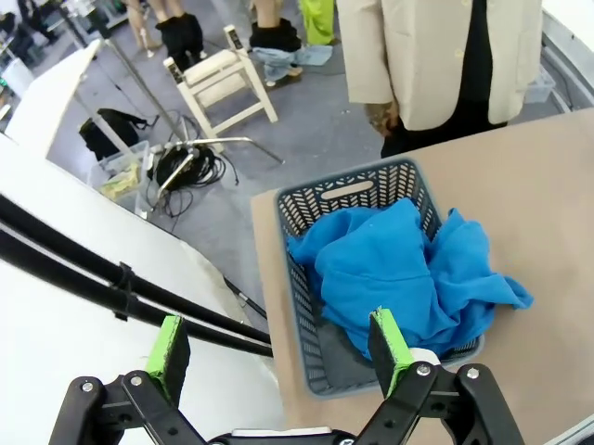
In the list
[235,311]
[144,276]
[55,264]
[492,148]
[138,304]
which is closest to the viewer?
[55,264]

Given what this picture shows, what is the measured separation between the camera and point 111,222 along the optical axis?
1123 mm

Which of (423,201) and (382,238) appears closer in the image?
(382,238)

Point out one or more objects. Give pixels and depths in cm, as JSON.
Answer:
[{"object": "white chair", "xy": [223, 78], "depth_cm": 174.5}]

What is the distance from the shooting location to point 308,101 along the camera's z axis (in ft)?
6.348

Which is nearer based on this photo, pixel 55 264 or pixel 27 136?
pixel 55 264

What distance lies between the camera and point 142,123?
2.185 m

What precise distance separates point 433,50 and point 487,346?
0.548 m

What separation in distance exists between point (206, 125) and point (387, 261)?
5.496 ft

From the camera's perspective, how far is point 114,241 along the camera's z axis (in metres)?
1.040

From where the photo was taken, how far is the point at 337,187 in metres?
0.509

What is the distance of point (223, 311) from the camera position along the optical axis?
1.443m

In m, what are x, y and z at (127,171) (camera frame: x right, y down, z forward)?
(-1.054, -0.371, 1.971)

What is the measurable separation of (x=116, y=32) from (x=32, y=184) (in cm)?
398.5

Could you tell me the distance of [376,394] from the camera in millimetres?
450

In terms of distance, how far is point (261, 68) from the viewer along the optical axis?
6.865ft

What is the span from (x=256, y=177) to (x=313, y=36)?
1145 millimetres

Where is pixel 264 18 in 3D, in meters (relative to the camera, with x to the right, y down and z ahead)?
(-0.151, -1.196, 1.650)
